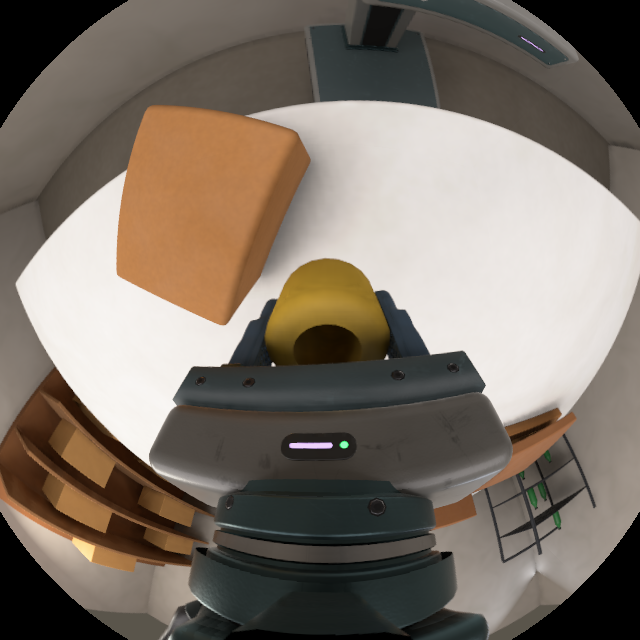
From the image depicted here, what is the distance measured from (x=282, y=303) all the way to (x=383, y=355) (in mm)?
61

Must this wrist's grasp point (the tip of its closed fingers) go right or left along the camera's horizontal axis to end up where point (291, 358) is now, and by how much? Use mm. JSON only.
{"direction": "left", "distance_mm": 21}

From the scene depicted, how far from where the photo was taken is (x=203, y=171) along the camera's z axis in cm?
12.4

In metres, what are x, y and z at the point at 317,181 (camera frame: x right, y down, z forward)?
(-0.003, -0.168, 0.237)

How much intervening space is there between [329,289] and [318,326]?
6.8cm

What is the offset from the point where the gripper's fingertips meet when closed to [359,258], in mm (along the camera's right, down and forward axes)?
(47, -72, 126)

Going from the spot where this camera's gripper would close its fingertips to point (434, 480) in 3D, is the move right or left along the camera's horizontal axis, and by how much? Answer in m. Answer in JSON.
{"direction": "right", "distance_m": 0.021}

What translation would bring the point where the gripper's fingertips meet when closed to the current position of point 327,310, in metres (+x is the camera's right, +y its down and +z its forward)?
(-0.003, 0.006, -0.062)

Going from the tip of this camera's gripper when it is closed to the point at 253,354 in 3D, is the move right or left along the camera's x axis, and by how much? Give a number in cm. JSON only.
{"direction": "left", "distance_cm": 3.9}

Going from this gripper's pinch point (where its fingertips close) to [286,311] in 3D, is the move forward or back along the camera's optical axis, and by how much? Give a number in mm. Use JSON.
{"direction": "back", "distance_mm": 58}

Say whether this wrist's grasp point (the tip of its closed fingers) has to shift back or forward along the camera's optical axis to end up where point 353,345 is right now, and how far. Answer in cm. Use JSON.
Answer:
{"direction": "back", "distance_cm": 2.9}

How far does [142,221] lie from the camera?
0.14 m

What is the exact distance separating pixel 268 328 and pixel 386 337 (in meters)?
0.06

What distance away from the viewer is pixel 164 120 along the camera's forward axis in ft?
0.31

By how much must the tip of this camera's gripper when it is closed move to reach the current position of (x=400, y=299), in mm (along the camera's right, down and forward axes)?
(114, -20, 155)

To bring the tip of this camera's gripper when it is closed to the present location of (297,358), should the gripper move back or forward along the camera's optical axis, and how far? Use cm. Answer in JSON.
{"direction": "back", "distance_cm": 4.1}

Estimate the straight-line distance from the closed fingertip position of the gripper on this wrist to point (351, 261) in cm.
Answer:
15.0

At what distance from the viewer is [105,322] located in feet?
1.20

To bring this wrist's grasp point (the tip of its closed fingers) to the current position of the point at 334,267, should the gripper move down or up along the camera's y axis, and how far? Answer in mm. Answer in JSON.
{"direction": "up", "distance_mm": 21}

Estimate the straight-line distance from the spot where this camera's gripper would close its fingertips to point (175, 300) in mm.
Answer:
145
